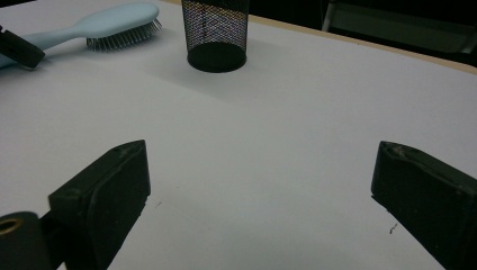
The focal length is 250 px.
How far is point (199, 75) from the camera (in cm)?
30.9
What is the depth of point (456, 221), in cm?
6.1
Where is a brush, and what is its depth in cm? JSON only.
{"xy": [115, 28], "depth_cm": 33.2}
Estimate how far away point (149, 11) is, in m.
0.36
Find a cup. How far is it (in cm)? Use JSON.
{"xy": [216, 18], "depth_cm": 27.1}
